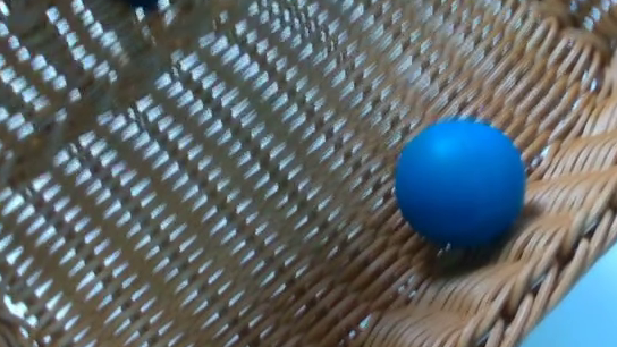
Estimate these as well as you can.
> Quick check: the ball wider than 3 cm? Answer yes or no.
Yes.
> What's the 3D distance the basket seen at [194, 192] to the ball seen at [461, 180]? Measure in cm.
Just about 10.3 cm.
